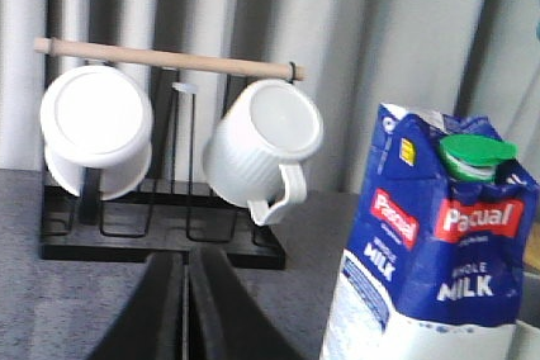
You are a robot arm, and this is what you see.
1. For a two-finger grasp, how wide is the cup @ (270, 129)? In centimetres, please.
about 8.5cm
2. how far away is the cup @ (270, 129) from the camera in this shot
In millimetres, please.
about 500mm
